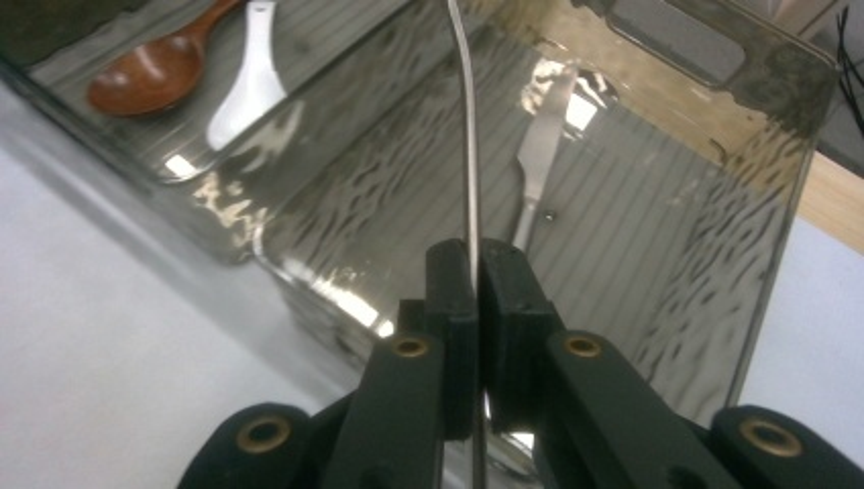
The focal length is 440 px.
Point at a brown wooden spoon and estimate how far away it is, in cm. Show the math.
Pixel: (147, 78)
Endpoints: (159, 37), (190, 91)
Size in pixels = √((190 − 159)² + (91 − 37)²) = 62 px
Real size ≈ 3.3 cm
Distance = focal length × real size ÷ size in pixels = 440 × 3.3 ÷ 62 = 23.4 cm
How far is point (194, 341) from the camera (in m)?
0.19
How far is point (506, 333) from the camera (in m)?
0.08
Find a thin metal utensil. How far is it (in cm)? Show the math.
Pixel: (538, 149)
Endpoints: (521, 150), (552, 159)
Size in pixels = √((552 − 521)² + (159 − 150)²) = 32 px
Real size ≈ 1.9 cm
Distance = focal length × real size ÷ size in pixels = 440 × 1.9 ÷ 32 = 26.1 cm
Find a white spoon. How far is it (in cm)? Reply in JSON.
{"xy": [255, 94], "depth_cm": 23.2}
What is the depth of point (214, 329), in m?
0.20
